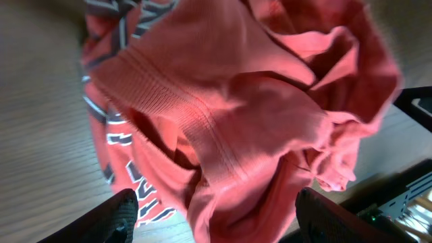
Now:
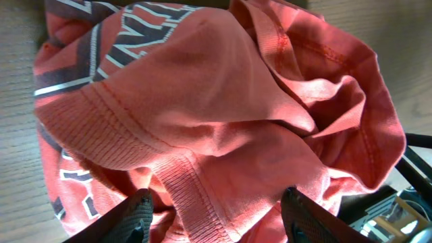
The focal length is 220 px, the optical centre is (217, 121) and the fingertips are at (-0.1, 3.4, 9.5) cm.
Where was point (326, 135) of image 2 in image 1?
[325, 85]
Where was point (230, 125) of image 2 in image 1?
[234, 81]
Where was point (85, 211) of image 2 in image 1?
[129, 175]
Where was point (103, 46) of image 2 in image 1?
[129, 30]
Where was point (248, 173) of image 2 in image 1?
[254, 123]
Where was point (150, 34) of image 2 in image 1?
[161, 12]
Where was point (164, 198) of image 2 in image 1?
[191, 157]
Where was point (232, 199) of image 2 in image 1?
[242, 146]
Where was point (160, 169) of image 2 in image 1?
[181, 121]
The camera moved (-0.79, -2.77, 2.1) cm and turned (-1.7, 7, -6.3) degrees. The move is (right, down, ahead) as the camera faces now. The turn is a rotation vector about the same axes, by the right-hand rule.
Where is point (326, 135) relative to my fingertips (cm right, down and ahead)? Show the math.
In image 1: (325, 85)
Lens distortion: small
Without the rotation = (325, 85) rotated by (1.7, -7, 6.3) degrees = (297, 90)
Shift in y = 90 - 135 = -45 px
Pixels from centre = 90 - 121 = -31 px
Depth = (focal length · move down - pixels from centre · move ahead) / shift = (220 · (-2.77) - (-31) · 2.1) / (-45) = (-609.4 - (-65.1)) / (-45) = -544.3 / (-45) = 12.1 cm
Right of the camera = (x - centre x) · depth / focal length = (326 - 217) · 12.1 / 220 = 6.0 cm
Down from the camera = (y - centre y) · depth / focal length = (135 - 121) · 12.1 / 220 = 0.8 cm
From the fingertips = (right, down, depth) - fingertips = (6.0, 0.8, 12.1) - (-0.1, 3.4, 9.5) = (6.1, -2.6, 2.6) cm
Between the fingers? no
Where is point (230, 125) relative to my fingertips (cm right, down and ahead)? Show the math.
In image 1: (234, 81)
Lens distortion: small
Without the rotation = (234, 81) rotated by (1.7, -7, 6.3) degrees = (212, 75)
Shift in y = 75 - 125 = -50 px
Pixels from centre = 75 - 121 = -46 px
Depth = (focal length · move down - pixels from centre · move ahead) / shift = (220 · (-2.77) - (-46) · 2.1) / (-50) = (-609.4 - (-96.6)) / (-50) = -512.8 / (-50) = 10.3 cm
Right of the camera = (x - centre x) · depth / focal length = (230 - 217) · 10.3 / 220 = 0.6 cm
Down from the camera = (y - centre y) · depth / focal length = (125 - 121) · 10.3 / 220 = 0.2 cm
From the fingertips = (right, down, depth) - fingertips = (0.6, 0.2, 10.3) - (-0.1, 3.4, 9.5) = (0.7, -3.2, 0.8) cm
Between the fingers? no
